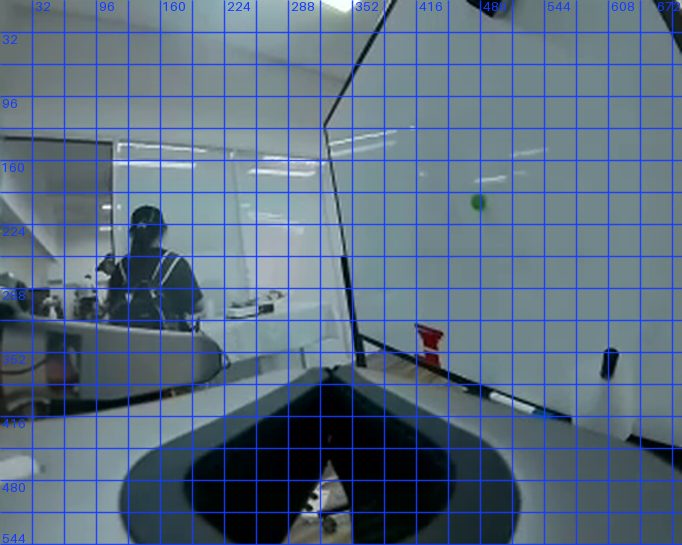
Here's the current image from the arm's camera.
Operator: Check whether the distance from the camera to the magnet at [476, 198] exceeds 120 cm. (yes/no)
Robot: No.
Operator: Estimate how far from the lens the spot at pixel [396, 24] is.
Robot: 62 cm.
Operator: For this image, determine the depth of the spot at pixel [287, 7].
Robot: 222 cm.
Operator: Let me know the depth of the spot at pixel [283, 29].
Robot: 249 cm.
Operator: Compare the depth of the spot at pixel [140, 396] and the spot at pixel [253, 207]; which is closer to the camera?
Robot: The spot at pixel [140, 396].
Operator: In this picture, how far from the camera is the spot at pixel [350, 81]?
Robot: 94 cm.
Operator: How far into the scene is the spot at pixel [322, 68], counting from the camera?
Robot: 321 cm.
